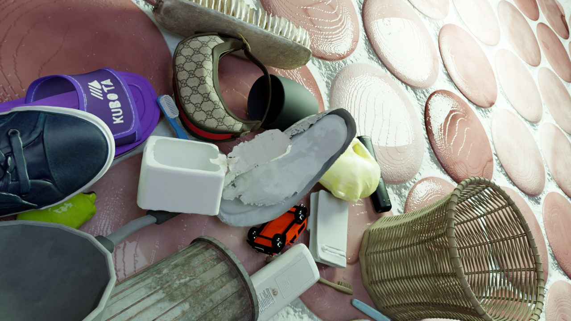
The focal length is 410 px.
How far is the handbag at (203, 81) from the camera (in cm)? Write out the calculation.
Edge pixels: (221, 32), (221, 141)
Actual span parallel to the image plane: about 15.8 cm
Apparent span = 141 - 32 = 109 px
Distance = focal length * actual span / apparent span = 410 * 15.8 / 109 = 59.4 cm
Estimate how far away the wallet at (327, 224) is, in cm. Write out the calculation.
Edge pixels: (328, 192), (325, 264)
Actual span parallel to the image plane: about 11.6 cm
Apparent span = sqrt((328 - 325)^2 + (264 - 192)^2) = 72 px
Distance = focal length * actual span / apparent span = 410 * 11.6 / 72 = 66.1 cm
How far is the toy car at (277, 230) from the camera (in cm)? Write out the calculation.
Edge pixels: (246, 242), (308, 211)
Actual span parallel to the image plane: about 9.9 cm
Apparent span = sqrt((308 - 246)^2 + (242 - 211)^2) = 69 px
Distance = focal length * actual span / apparent span = 410 * 9.9 / 69 = 58.8 cm
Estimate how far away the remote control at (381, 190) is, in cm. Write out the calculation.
Edge pixels: (360, 135), (384, 212)
Actual span parallel to the image plane: about 15.2 cm
Apparent span = sqrt((384 - 360)^2 + (212 - 135)^2) = 81 px
Distance = focal length * actual span / apparent span = 410 * 15.2 / 81 = 76.9 cm
